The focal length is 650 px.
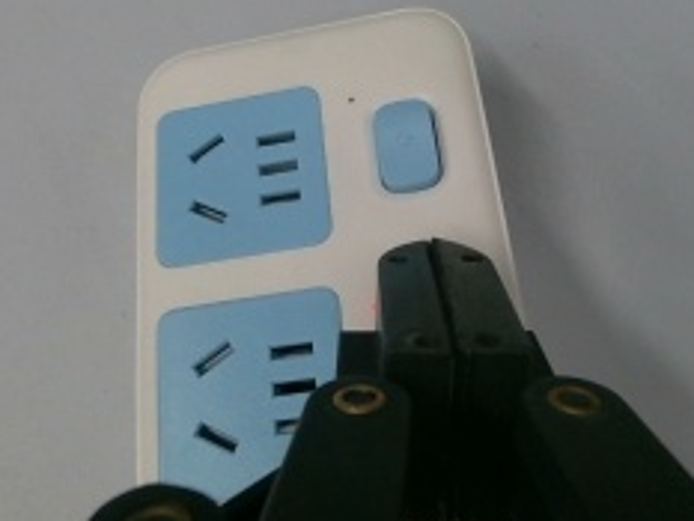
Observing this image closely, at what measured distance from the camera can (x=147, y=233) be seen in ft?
0.41

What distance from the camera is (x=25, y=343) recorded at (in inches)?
6.24

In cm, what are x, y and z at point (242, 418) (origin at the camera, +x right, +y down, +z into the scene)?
(-1.8, 2.7, 11.2)

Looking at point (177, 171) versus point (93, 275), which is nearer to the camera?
point (177, 171)

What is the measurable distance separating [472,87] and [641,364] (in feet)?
0.21

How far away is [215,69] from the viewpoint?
0.14 metres

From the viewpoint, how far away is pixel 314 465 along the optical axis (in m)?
0.06

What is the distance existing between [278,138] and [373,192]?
23 mm

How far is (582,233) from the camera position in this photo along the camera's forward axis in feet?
0.45

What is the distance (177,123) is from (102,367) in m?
0.06

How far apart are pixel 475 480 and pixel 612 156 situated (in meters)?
0.10

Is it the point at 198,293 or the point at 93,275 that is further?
the point at 93,275

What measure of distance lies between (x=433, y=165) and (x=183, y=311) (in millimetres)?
53

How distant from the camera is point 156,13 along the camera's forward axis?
18.0 centimetres

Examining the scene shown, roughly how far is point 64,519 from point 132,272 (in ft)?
0.19

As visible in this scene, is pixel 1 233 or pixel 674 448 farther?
pixel 1 233

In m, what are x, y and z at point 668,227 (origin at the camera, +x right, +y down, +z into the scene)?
(0.068, -0.007, 0.135)

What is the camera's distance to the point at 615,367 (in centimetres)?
12.9

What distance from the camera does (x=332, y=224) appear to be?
0.12 m

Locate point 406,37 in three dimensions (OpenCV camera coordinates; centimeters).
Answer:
(1.2, -4.5, 12.8)

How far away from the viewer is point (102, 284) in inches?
6.25

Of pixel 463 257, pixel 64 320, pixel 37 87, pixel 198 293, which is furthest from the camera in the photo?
pixel 37 87

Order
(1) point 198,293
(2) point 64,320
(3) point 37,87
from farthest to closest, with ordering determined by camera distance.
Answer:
(3) point 37,87 → (2) point 64,320 → (1) point 198,293
